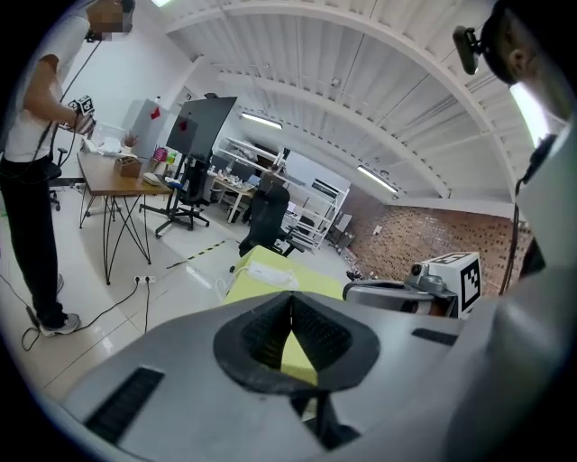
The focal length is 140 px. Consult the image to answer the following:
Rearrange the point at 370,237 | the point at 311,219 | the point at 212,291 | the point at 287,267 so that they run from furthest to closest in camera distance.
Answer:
the point at 311,219 > the point at 370,237 > the point at 212,291 > the point at 287,267

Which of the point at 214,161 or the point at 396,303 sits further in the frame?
the point at 214,161

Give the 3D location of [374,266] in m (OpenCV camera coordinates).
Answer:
(2.256, 1.066, 3.187)

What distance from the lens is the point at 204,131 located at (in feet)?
3.486

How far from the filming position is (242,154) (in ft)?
13.809

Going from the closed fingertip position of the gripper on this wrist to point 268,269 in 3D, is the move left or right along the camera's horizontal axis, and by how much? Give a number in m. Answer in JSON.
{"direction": "left", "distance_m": 0.098}

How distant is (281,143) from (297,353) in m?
4.509

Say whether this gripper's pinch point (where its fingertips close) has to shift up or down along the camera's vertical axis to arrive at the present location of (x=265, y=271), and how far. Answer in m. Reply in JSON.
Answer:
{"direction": "down", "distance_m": 0.129}

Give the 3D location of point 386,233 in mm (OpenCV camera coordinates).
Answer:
(2735, 192, 3369)

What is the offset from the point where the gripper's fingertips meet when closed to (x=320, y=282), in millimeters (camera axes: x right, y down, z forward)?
(170, 269, 623)

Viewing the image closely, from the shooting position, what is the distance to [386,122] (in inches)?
61.52

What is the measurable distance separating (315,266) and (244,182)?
248.5 cm

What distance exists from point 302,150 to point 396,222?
337.0 cm

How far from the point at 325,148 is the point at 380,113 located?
6.498ft

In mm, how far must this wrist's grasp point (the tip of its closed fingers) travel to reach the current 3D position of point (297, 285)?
489

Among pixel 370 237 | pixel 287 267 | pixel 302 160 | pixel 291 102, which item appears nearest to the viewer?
pixel 287 267

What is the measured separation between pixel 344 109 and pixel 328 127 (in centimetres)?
89.3

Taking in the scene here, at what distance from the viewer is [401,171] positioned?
8.198 feet

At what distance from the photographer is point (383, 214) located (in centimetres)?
386.2

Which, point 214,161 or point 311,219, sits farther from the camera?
point 311,219

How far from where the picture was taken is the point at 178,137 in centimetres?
123.2

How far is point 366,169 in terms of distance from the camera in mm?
2729

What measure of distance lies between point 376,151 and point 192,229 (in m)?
3.805

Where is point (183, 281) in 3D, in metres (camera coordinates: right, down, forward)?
(-0.958, 0.503, 0.999)

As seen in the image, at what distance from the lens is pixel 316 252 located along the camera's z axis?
12.858 ft

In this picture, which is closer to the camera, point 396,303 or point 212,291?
point 396,303

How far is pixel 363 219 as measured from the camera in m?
4.968
